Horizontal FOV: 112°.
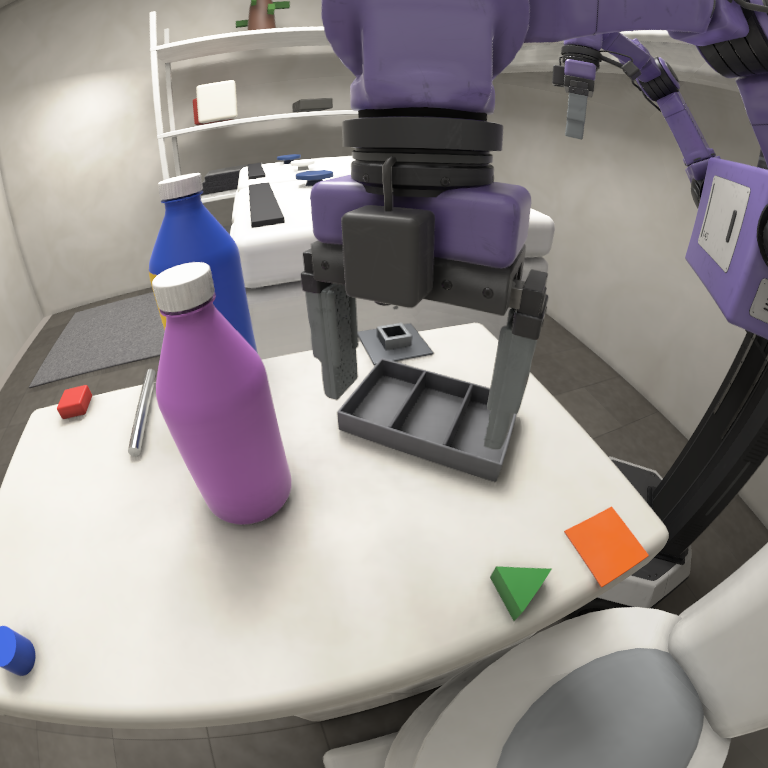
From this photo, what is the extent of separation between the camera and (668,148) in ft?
3.86

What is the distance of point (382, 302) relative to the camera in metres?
0.15

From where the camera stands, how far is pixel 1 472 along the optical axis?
3.965 ft

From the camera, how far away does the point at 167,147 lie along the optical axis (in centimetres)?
215.3

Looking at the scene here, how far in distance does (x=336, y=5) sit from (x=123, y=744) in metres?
1.36

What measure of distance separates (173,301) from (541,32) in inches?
9.14

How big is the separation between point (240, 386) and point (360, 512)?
14.9cm

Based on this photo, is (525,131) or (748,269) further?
(525,131)

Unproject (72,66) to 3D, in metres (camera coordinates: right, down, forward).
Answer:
(-2.173, -2.215, 1.461)

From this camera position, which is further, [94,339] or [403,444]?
[94,339]

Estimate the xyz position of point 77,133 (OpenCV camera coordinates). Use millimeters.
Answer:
(-2191, -1790, 1792)

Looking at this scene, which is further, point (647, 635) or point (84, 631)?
point (647, 635)

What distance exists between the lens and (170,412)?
21.9cm

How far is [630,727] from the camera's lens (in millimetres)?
319

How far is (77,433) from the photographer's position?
365 mm

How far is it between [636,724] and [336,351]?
0.63 metres

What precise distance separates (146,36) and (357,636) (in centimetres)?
329.4

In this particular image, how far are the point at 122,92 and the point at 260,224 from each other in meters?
2.63

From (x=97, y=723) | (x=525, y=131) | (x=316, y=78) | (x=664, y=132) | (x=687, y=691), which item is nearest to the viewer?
(x=97, y=723)

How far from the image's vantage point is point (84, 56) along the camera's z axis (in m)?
1.46

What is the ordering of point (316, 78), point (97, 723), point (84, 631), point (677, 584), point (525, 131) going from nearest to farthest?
point (97, 723), point (84, 631), point (677, 584), point (525, 131), point (316, 78)

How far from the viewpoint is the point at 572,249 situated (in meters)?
1.98

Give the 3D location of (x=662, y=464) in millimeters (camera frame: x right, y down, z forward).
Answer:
(1177, 340, 1349)
